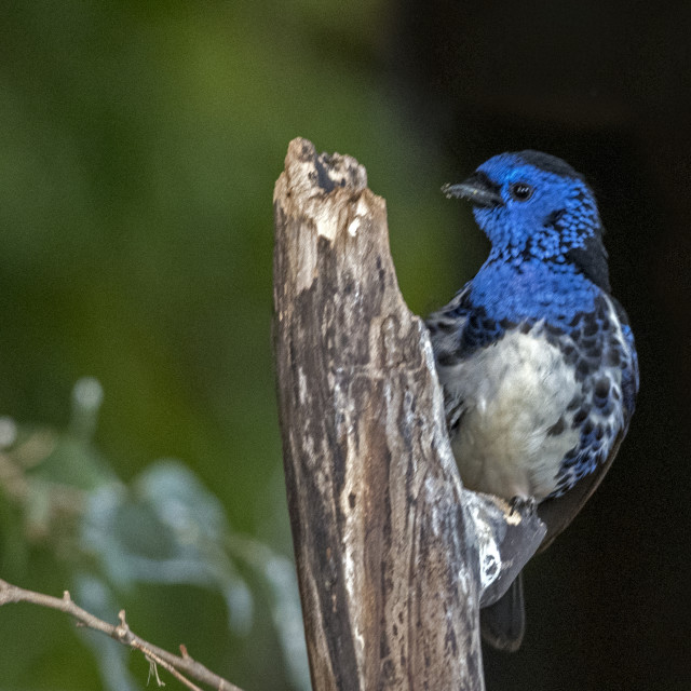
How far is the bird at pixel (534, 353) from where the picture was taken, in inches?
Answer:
roughly 13.3 in
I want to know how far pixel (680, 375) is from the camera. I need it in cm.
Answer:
roughly 44.4 cm
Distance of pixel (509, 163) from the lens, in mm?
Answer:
roughly 346 mm
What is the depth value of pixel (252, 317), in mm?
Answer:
roughly 469 mm
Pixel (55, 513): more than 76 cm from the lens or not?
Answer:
no
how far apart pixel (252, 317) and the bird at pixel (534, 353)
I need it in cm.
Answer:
roughly 15.3 cm
